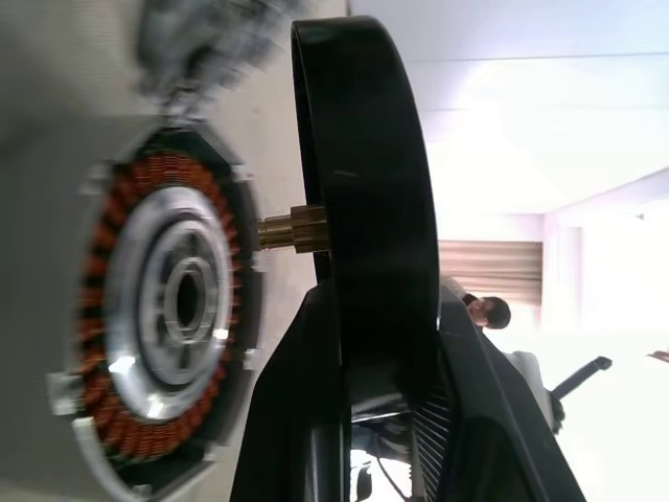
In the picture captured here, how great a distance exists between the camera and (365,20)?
0.072 meters

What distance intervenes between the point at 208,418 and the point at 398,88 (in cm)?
12.0

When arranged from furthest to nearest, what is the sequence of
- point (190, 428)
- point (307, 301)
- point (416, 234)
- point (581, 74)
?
point (581, 74), point (190, 428), point (307, 301), point (416, 234)

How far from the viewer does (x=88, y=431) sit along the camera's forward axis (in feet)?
0.287

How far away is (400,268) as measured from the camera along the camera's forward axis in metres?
0.061

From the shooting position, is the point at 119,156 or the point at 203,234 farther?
the point at 203,234

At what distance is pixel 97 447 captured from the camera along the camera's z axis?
91mm

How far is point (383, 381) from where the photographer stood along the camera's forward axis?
0.068 metres

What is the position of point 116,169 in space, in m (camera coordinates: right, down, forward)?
(-0.048, -0.018, 0.090)

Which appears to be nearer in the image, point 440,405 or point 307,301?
point 440,405

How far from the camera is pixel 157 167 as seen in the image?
104mm

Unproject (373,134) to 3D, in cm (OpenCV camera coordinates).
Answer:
(0.6, -1.8, 6.1)

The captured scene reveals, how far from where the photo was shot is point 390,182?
2.38 inches

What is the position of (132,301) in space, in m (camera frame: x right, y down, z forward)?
(-0.048, 0.012, 0.098)

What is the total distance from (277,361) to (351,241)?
0.024m

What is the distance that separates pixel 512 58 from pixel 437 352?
3.050 ft

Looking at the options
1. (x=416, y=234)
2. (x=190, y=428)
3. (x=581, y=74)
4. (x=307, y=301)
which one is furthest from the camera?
(x=581, y=74)

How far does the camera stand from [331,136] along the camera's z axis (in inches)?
2.42

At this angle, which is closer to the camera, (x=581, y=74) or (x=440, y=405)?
(x=440, y=405)

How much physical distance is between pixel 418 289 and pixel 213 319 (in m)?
0.092

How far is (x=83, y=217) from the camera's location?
0.265ft

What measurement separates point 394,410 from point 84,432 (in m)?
0.067
